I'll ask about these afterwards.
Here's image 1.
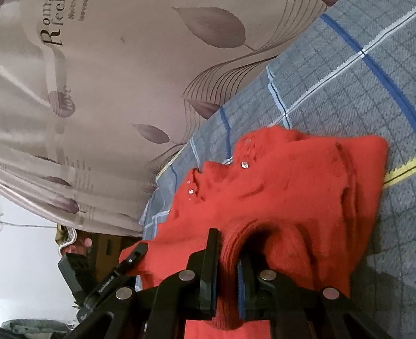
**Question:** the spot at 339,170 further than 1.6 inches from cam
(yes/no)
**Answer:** Yes.

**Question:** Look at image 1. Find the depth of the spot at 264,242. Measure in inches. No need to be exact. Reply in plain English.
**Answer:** 4 inches or so.

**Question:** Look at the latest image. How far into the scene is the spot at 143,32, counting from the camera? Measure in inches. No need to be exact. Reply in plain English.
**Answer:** It's roughly 8 inches from the lens.

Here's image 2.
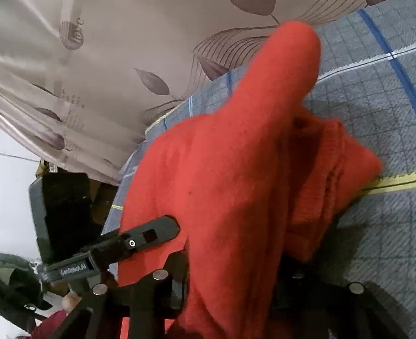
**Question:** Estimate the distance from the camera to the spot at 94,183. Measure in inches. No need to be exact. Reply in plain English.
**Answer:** 43 inches, roughly.

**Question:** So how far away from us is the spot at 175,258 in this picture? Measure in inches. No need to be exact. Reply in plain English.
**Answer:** It's 4 inches away.

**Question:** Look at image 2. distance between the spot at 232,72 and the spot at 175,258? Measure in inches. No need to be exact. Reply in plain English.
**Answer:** Straight line: 11 inches.

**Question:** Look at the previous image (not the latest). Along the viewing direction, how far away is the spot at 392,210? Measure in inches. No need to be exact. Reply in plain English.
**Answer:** Close to 3 inches.

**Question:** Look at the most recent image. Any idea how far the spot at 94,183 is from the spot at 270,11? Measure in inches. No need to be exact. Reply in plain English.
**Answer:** Somewhere around 47 inches.

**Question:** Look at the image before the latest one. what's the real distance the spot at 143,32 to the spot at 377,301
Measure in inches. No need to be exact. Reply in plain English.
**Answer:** 13 inches

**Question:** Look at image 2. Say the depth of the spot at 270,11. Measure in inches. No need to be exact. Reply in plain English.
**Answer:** 7 inches, roughly.

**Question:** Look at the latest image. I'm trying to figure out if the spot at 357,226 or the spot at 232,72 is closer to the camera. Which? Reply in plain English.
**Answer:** The spot at 357,226 is closest.

